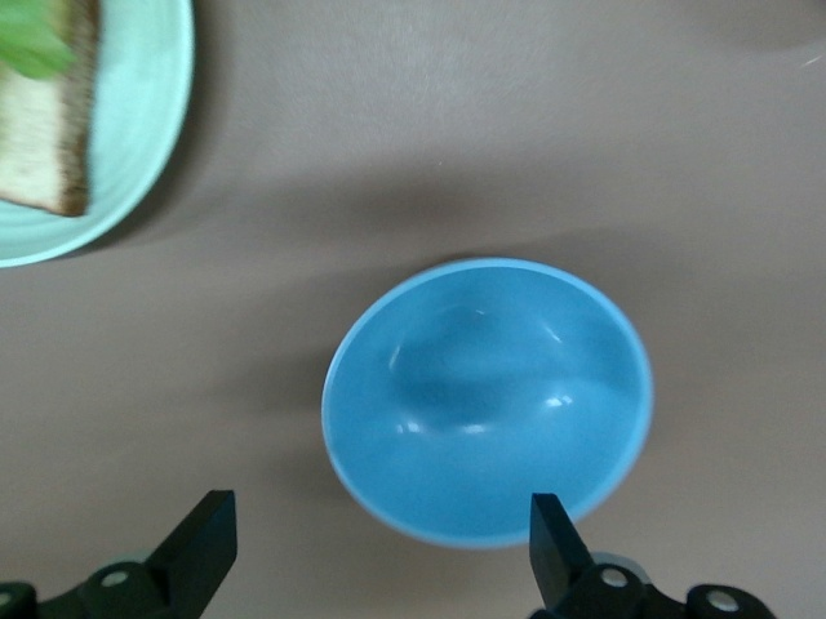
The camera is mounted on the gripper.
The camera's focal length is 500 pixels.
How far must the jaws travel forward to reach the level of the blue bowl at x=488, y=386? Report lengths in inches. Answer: Approximately 3.2 inches.
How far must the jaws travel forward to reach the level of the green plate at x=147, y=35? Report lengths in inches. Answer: Approximately 1.8 inches.
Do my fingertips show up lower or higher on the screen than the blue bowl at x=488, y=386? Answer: The fingertips are lower in the picture.
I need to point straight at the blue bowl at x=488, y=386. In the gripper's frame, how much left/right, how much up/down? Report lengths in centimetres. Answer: Shift 4.5 centimetres right and 2.0 centimetres up.
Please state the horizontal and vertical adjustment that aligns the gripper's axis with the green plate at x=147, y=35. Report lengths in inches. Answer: Shift 3.8 inches left and 6.6 inches up.
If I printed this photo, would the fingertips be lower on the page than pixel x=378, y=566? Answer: No.
